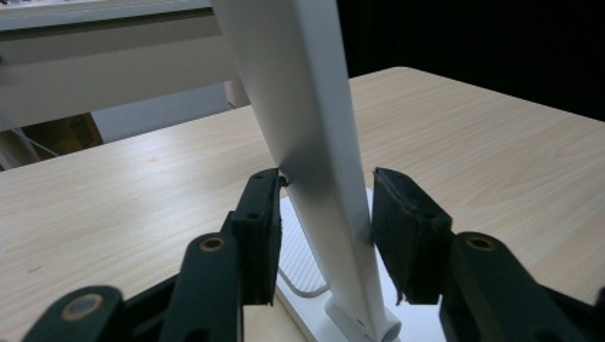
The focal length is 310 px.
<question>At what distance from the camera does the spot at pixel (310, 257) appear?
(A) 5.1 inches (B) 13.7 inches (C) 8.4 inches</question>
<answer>(C) 8.4 inches</answer>
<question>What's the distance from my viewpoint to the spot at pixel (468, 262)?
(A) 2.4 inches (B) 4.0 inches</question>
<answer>(A) 2.4 inches</answer>
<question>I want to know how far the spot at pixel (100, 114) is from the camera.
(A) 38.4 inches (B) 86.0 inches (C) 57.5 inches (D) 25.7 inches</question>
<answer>(B) 86.0 inches</answer>
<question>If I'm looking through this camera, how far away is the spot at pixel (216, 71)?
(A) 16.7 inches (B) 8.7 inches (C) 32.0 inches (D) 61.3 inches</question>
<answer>(D) 61.3 inches</answer>
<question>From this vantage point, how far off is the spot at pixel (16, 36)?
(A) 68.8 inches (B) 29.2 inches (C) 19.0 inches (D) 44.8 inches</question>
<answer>(D) 44.8 inches</answer>
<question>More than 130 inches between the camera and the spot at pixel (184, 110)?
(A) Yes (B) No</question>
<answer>(B) No</answer>
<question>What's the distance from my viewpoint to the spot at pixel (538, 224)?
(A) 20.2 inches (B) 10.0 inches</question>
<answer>(B) 10.0 inches</answer>
